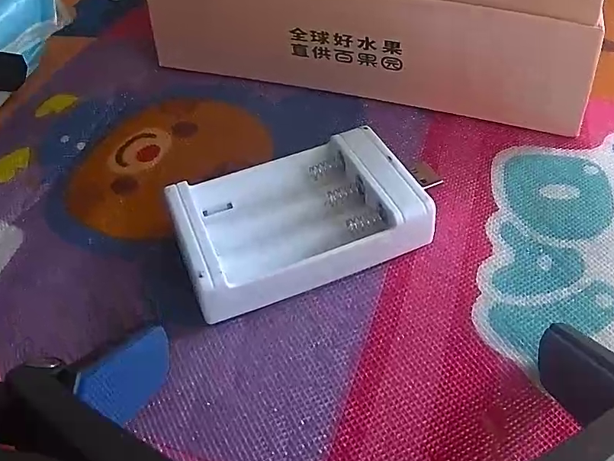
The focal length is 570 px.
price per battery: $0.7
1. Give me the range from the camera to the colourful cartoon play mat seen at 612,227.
18.4 cm.
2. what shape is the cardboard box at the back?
a long rectangular box
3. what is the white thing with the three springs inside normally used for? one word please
charging
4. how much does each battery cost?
each battery costs $0.7.
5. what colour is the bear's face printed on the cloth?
the bear's face is orange-brown.
